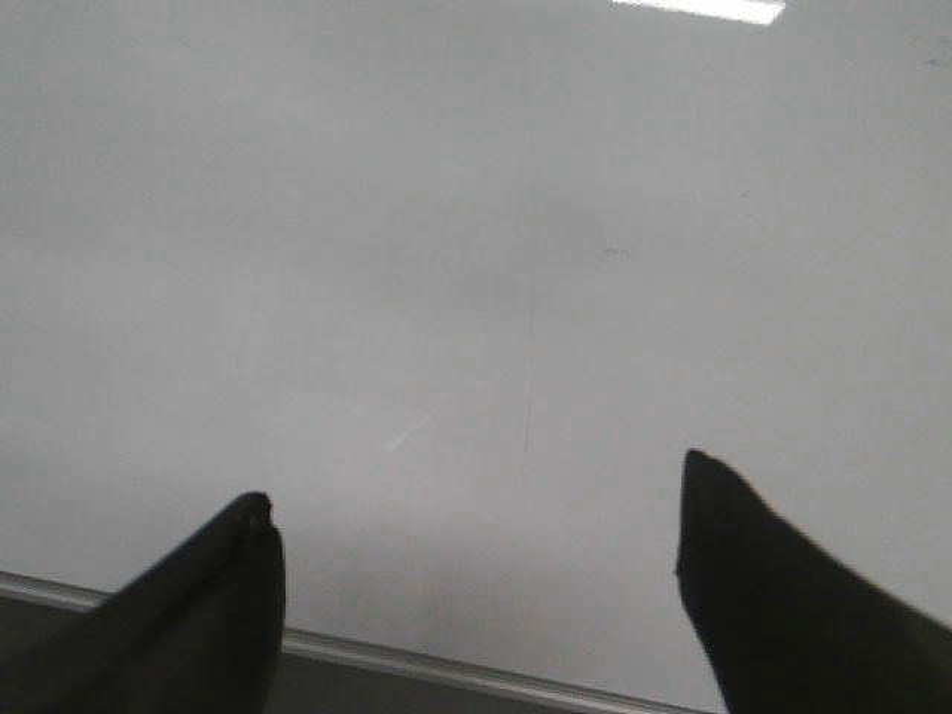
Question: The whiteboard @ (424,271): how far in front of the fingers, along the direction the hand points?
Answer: around 201 mm

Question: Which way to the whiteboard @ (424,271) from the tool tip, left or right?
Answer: left

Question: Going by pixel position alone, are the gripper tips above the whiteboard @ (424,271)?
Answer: no

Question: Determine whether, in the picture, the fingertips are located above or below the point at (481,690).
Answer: above

